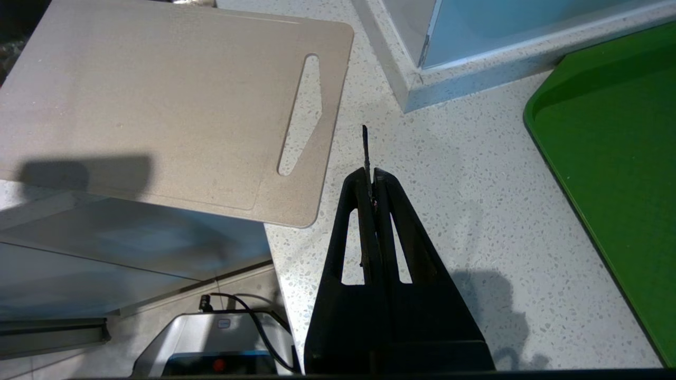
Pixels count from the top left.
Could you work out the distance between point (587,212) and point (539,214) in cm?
4.5 cm.
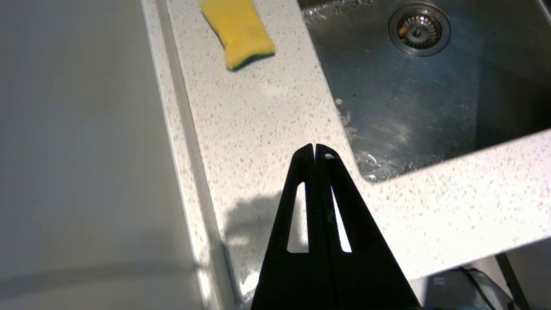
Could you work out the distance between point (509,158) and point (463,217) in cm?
8.0 cm.
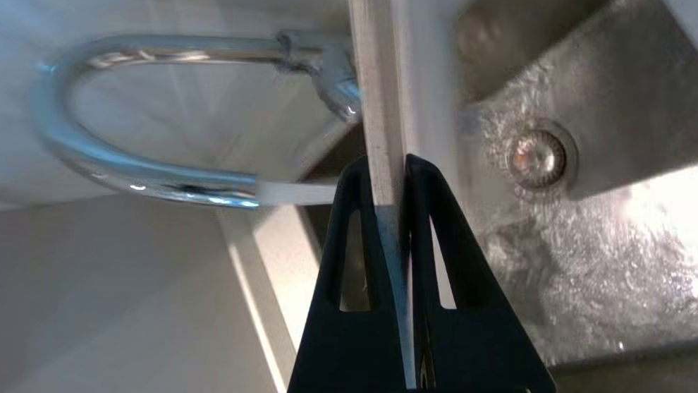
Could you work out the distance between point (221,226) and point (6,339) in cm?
37.8 cm.
